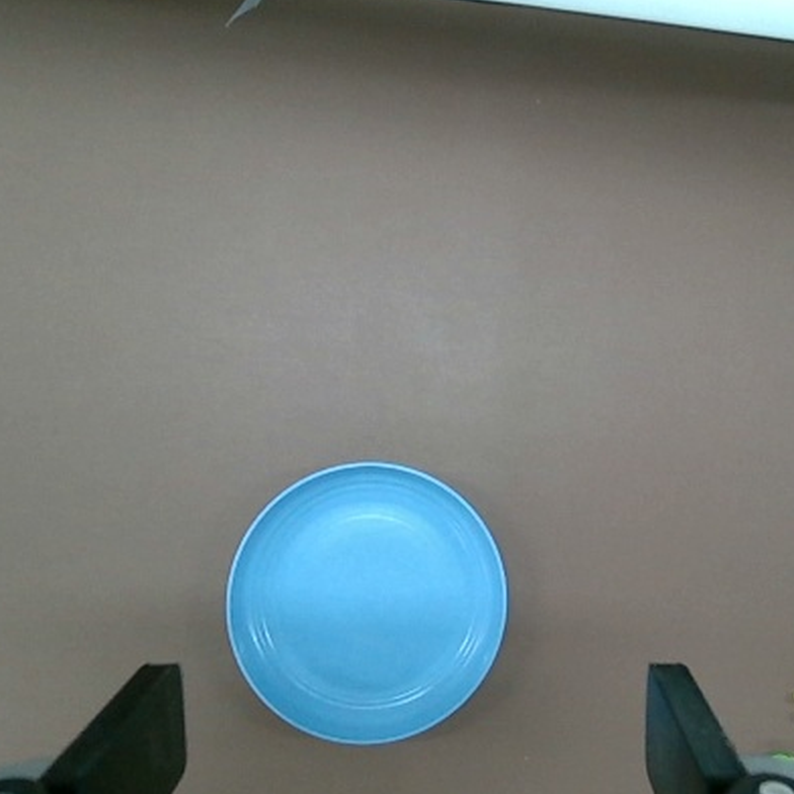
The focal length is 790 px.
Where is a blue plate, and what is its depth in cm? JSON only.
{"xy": [367, 576], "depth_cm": 57.4}
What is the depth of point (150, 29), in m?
0.599
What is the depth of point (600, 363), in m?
0.611
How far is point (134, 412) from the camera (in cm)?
57.5
